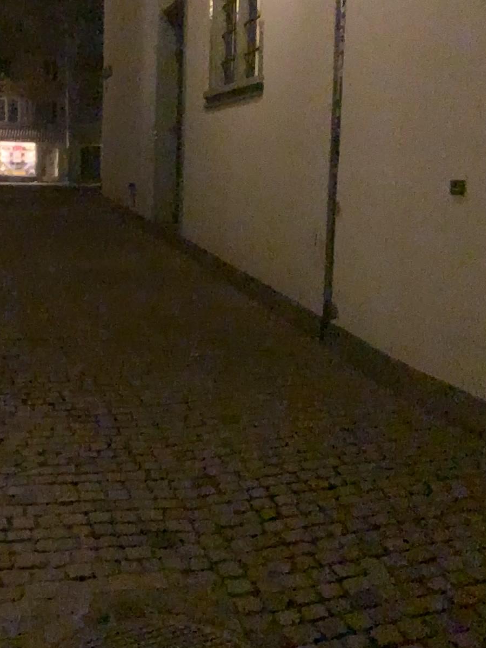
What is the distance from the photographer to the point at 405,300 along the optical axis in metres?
4.93

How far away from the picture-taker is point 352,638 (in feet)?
9.30

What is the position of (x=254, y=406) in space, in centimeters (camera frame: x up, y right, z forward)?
(-45, 6, 484)

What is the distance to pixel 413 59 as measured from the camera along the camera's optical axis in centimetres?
465

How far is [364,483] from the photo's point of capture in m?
3.88

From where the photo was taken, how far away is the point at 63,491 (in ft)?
12.1

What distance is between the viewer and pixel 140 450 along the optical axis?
13.8 ft

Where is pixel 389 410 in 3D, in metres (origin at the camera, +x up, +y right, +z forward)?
(-0.45, 0.77, 4.72)

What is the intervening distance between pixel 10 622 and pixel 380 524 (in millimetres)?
1486

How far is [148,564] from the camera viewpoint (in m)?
3.18

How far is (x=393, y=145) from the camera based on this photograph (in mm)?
4885

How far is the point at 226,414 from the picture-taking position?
4.72m

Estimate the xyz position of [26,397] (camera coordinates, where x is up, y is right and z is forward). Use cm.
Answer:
(-41, -120, 480)
